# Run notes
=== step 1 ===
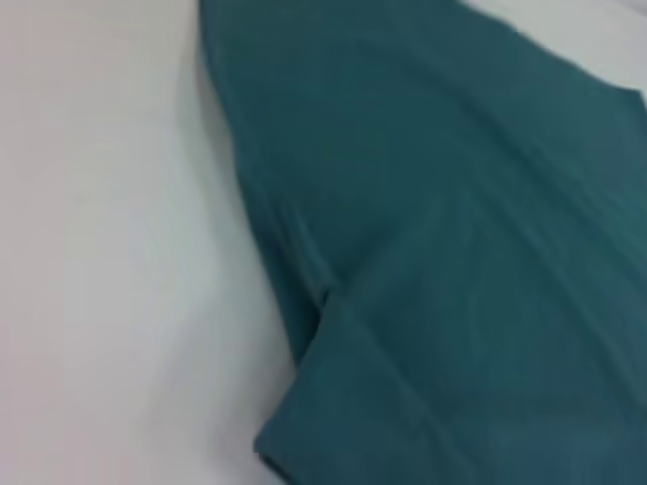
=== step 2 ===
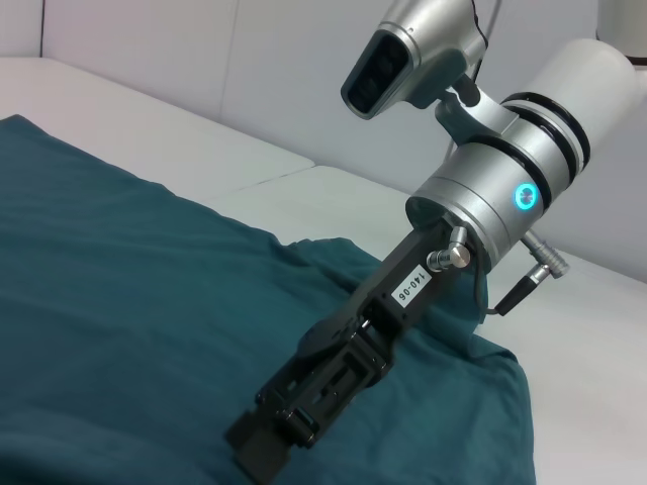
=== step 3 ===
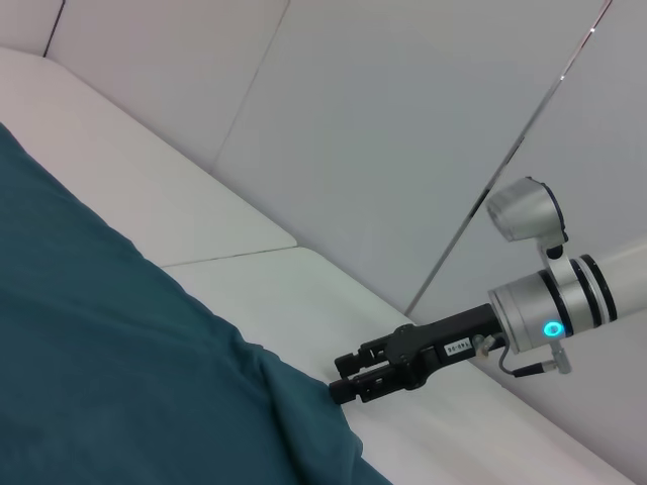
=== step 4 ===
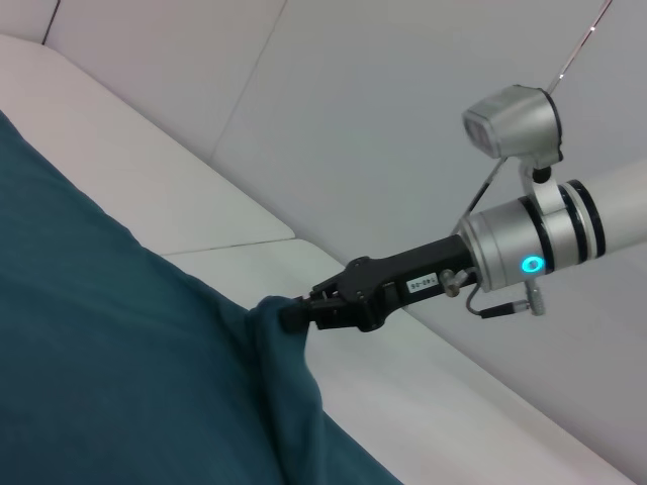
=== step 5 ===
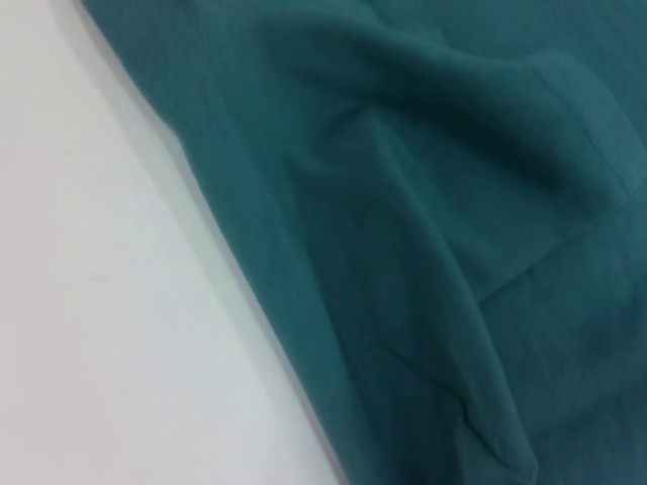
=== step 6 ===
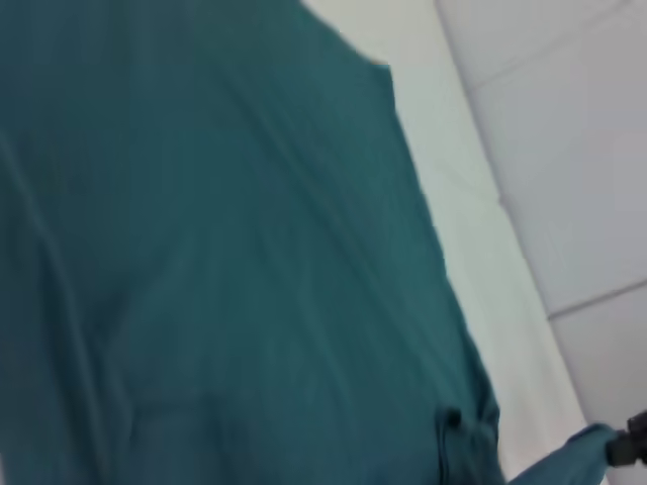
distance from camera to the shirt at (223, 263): 0.37 meters
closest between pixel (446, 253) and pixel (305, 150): pixel (305, 150)
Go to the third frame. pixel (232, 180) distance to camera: 0.97 meters
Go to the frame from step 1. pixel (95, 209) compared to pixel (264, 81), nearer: pixel (95, 209)
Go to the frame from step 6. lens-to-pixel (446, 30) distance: 1.08 meters
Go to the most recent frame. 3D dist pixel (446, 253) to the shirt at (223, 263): 0.37 meters
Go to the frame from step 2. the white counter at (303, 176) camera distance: 0.87 meters
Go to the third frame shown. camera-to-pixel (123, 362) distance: 0.45 meters
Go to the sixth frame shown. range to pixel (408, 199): 0.63 meters
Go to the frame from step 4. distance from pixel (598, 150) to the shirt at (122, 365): 0.57 meters
